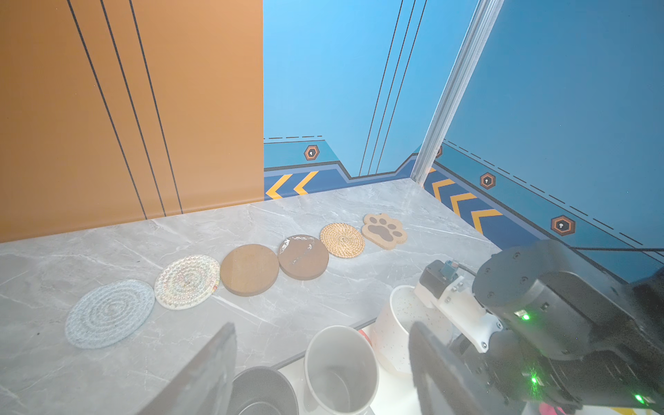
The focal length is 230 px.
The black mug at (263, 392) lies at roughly 28.0 cm from the camera.
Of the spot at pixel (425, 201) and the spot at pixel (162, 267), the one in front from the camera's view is the spot at pixel (162, 267).
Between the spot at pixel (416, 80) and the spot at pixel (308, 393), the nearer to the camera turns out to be the spot at pixel (308, 393).
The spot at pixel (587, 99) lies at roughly 50.7 cm from the camera.
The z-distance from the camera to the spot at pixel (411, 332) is 9.3 cm.
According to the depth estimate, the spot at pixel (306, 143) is 62.6 cm from the camera.
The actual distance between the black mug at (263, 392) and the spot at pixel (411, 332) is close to 27.1 cm.
